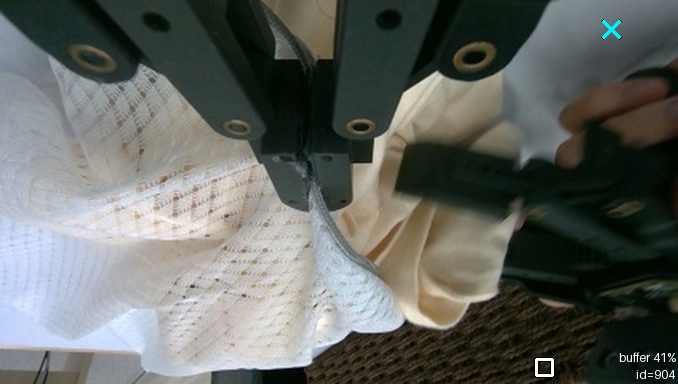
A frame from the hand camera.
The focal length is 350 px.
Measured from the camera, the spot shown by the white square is 9.9 in away.
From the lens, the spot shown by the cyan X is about 7.0 in away.
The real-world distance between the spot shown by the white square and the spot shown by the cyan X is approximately 8.8 in.
